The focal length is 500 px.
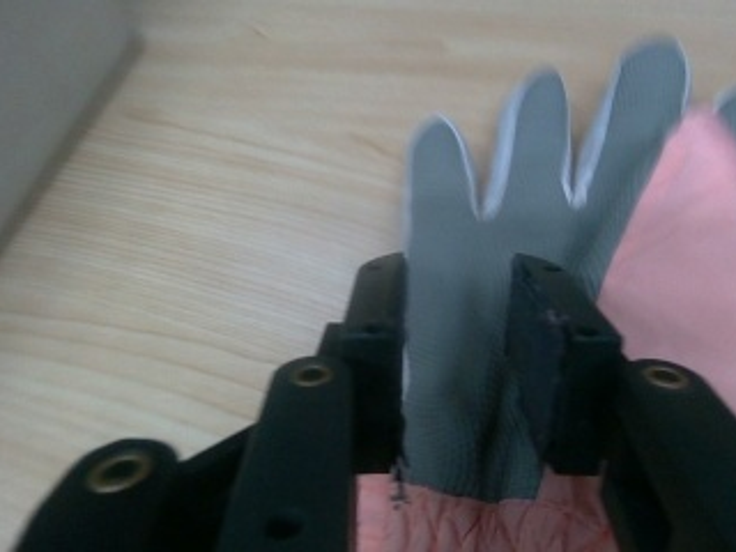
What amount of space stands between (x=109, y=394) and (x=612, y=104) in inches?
7.70

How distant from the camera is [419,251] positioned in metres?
0.159

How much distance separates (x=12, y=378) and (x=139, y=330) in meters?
0.048

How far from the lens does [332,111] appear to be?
217 mm

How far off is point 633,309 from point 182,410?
142 mm

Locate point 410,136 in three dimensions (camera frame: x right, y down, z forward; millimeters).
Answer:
(18, -56, 201)

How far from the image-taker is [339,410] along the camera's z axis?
0.066 meters

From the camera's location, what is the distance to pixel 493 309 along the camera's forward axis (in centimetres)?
14.1

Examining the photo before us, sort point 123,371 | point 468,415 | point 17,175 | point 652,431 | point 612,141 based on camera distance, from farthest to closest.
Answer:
1. point 17,175
2. point 123,371
3. point 612,141
4. point 468,415
5. point 652,431

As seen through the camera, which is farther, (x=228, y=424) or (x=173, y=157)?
(x=173, y=157)

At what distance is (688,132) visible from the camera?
0.137 metres

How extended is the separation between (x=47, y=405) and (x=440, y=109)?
183 millimetres

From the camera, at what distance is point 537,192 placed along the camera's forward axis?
0.534ft

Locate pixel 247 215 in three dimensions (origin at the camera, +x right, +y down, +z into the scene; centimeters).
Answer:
(-4.7, -2.4, 20.0)

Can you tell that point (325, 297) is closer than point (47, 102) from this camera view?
Yes

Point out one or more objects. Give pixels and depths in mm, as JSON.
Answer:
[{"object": "grey-and-pink glove", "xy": [543, 208], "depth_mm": 160}]

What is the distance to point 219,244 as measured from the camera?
0.645ft

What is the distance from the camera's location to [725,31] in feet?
0.626
